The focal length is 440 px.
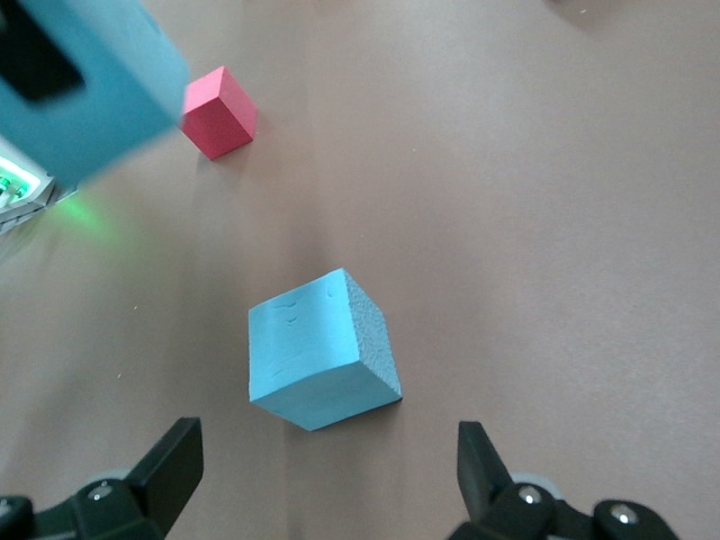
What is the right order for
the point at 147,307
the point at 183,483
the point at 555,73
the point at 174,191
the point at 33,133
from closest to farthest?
the point at 183,483 → the point at 33,133 → the point at 555,73 → the point at 147,307 → the point at 174,191

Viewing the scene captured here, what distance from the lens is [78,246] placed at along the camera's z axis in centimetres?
49.9

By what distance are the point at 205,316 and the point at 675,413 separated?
0.309 metres

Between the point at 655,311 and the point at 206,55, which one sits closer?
the point at 655,311

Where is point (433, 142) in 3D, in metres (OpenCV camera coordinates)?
(0.055, -0.101, 0.341)

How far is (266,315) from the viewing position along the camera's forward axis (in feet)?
0.797

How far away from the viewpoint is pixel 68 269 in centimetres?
48.1

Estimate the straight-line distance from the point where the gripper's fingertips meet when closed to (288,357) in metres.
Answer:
0.066

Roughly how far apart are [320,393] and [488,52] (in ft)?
1.042

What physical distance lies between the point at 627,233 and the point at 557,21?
217mm

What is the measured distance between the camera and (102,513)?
0.319 ft

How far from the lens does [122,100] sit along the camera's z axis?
0.568 ft

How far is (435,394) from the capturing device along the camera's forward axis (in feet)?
0.782

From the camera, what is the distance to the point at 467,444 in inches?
5.24

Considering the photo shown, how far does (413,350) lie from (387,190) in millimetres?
134

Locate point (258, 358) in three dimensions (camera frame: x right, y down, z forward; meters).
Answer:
(-0.055, 0.046, 0.231)

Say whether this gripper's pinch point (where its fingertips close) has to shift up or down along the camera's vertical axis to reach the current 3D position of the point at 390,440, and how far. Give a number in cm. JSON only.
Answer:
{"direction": "down", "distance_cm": 3.2}

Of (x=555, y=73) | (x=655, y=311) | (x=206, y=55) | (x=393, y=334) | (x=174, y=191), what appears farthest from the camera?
(x=206, y=55)

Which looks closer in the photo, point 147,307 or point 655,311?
point 655,311

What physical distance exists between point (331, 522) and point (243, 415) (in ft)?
0.303

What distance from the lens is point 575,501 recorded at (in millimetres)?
188

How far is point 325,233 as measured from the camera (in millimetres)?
339

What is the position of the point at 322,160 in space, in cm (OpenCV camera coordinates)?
(-3.6, -10.0, 38.9)

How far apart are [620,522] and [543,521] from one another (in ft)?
0.052

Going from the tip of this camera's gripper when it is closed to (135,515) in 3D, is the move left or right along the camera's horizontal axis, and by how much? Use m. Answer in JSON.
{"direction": "left", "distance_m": 0.040}

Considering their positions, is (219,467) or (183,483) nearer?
(183,483)

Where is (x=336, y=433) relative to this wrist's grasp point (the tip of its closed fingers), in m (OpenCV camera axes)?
(-0.004, 0.034, 0.087)
